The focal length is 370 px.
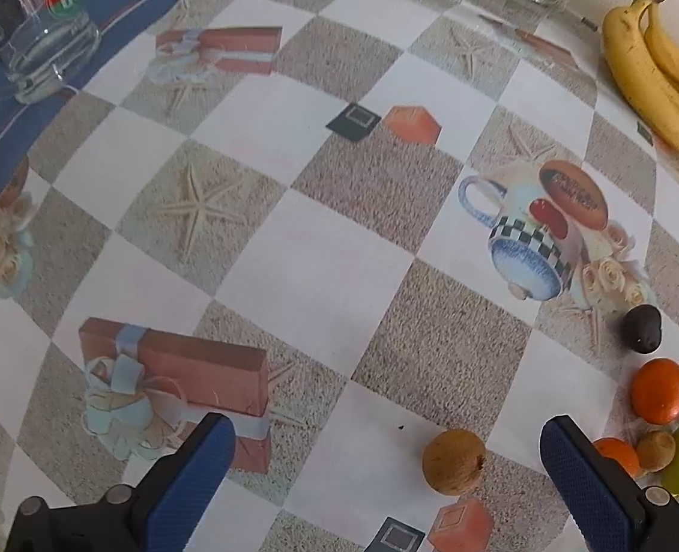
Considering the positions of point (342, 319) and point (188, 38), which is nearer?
point (342, 319)

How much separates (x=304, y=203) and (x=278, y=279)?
3.7 cm

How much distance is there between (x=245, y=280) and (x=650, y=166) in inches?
11.39

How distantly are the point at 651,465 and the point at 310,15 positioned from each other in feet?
1.126

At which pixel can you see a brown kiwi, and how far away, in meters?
(454, 461), 0.117 meters

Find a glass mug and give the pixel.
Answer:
(33,28)

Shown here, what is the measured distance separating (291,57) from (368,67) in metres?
0.047

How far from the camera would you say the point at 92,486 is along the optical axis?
0.396 feet

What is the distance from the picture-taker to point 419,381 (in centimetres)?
14.6

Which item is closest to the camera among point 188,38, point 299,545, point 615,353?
point 299,545

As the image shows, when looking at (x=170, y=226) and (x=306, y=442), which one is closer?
(x=306, y=442)

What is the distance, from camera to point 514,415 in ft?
0.471

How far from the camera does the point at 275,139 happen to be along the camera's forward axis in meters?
0.177

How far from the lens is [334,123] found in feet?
0.596

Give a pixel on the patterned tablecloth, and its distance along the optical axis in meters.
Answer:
(313,257), 0.159 meters

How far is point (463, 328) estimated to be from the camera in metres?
0.155

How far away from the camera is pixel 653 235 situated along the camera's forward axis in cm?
18.0

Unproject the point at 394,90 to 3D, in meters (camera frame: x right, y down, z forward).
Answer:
(0.028, -0.107, 0.191)

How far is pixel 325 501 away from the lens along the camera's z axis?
128 mm

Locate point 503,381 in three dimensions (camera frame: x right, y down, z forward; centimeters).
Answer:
(7.3, 4.7, 14.8)
